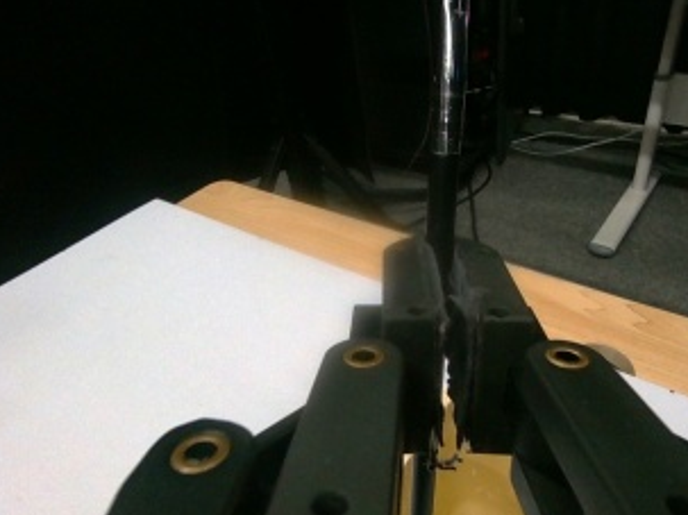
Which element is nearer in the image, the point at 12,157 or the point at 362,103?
the point at 12,157

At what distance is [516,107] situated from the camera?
199.1 cm

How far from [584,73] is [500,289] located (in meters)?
2.033

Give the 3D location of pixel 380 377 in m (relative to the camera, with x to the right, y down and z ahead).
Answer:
(0.005, 0.017, 0.069)

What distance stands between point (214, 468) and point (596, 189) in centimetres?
182.3

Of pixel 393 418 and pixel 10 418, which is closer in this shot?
pixel 393 418

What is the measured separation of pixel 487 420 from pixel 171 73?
4.132ft

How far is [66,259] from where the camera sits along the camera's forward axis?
57.1cm

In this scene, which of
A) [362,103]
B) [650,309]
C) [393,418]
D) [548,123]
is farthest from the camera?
[548,123]

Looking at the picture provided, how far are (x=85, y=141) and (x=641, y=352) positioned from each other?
1.030 m

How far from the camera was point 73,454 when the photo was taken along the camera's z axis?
35.7 centimetres

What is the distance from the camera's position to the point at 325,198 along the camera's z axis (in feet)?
5.842

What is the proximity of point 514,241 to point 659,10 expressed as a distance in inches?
35.95

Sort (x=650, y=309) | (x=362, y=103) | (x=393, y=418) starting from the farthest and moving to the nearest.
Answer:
(x=362, y=103) > (x=650, y=309) > (x=393, y=418)

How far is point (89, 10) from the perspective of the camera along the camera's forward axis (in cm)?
99.7

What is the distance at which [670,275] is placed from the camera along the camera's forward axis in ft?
4.111

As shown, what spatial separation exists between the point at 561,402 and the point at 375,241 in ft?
1.561

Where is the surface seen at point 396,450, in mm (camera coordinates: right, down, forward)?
(6, 22, 56)

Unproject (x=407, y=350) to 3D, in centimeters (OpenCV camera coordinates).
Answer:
(1.1, 1.5, 8.1)

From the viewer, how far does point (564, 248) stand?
4.670 feet

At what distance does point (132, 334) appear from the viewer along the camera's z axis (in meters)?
0.449

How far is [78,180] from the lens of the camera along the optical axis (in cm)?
100.8

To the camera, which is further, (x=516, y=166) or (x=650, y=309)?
(x=516, y=166)
